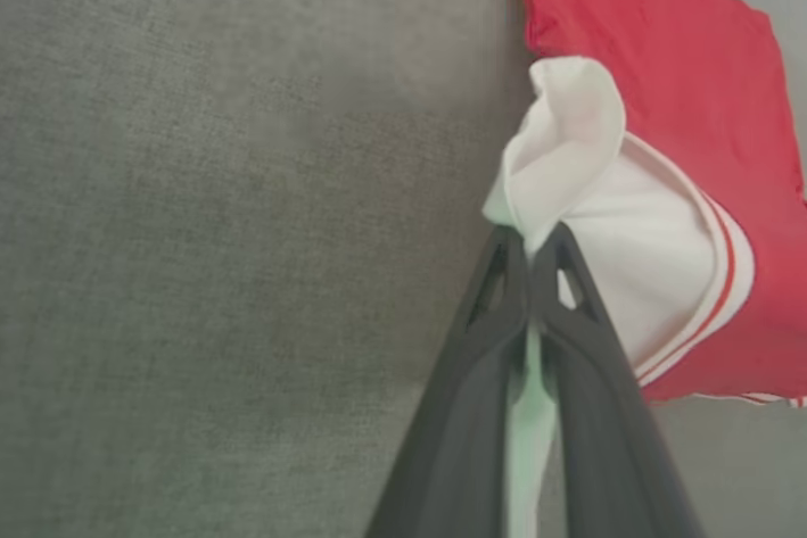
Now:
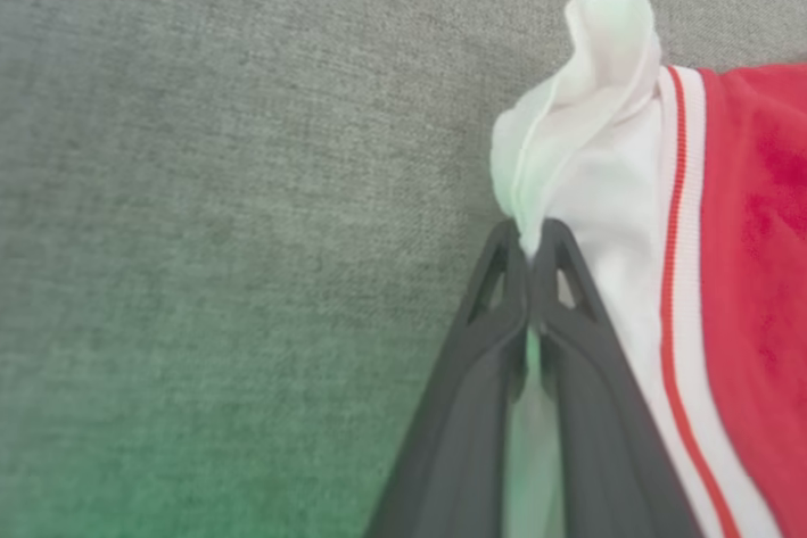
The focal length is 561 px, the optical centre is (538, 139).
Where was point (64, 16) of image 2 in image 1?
[166, 37]
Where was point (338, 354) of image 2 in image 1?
[323, 254]
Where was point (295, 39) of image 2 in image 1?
[303, 63]
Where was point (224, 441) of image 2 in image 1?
[264, 295]
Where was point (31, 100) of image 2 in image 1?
[152, 92]
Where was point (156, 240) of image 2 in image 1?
[227, 182]
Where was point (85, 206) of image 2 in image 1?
[188, 159]
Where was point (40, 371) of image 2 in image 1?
[167, 250]
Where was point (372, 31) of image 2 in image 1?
[348, 60]
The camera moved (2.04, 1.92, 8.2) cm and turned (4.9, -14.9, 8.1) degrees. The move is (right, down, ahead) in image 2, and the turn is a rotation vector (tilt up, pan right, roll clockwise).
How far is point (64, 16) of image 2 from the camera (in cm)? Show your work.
In image 1: (166, 37)
Lens distortion: too large to triangulate
Depth by eye ≈ 9.5 cm
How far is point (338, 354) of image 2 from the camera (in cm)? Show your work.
In image 1: (323, 254)
Lens distortion: small
Without the rotation = (323, 254) rotated by (-4.9, 14.9, -8.1) degrees = (496, 315)
Parallax in x = 496 - 338 = 158 px
Pixels from centre = 496 - 538 = -42 px
Depth = (focal length · move right - pixels from centre · move ahead) / parallax = (561 · 2.04 - (-42) · 8.2) / 158 = (1144.44 - (-344.4)) / 158 = 1488.84 / 158 = 9.4 cm
